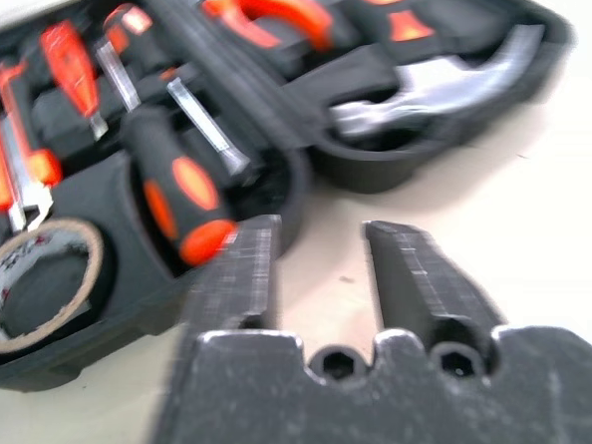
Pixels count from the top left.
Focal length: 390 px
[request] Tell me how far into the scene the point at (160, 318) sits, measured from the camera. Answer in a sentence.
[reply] In this image, the depth of the point at (160, 318) is roughly 134 mm.
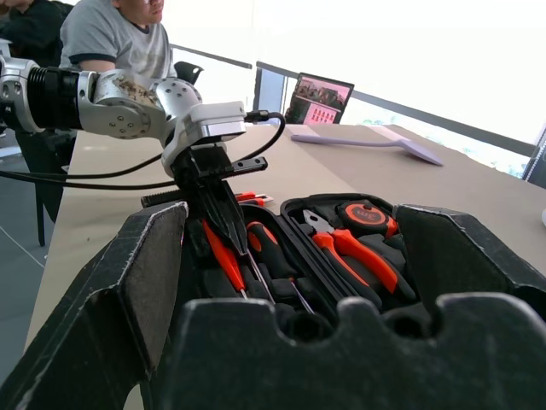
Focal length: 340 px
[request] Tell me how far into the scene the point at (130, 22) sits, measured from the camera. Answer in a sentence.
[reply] In this image, the depth of the point at (130, 22) is roughly 1104 mm.
